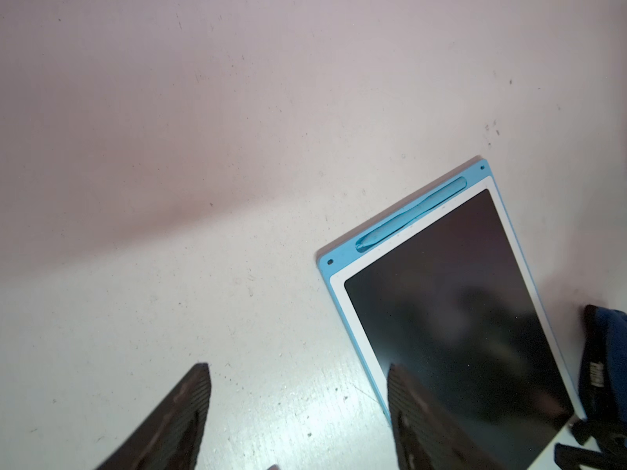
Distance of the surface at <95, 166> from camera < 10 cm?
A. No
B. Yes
A.
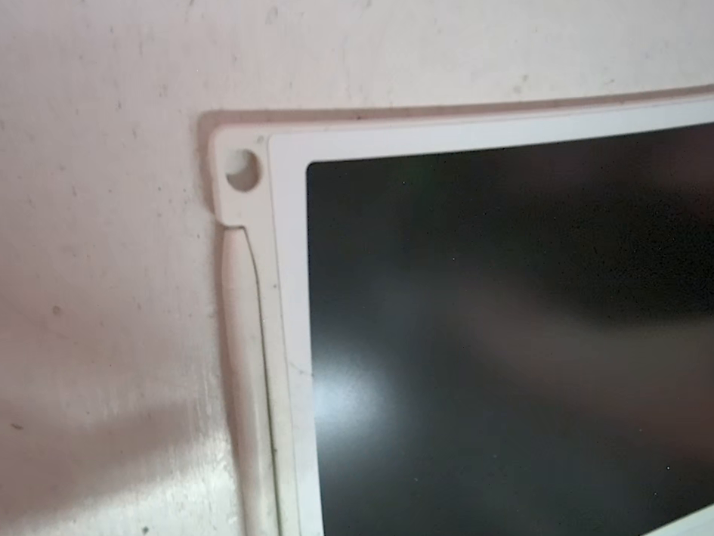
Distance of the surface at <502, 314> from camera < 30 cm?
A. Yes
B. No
A.
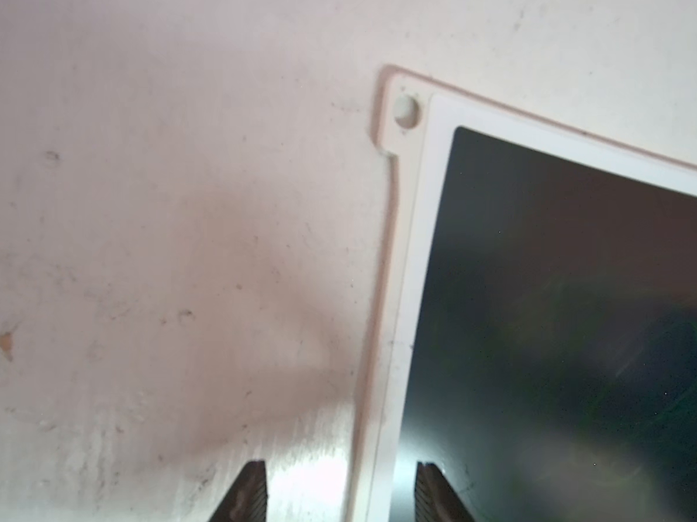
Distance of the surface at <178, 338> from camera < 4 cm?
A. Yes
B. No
B.
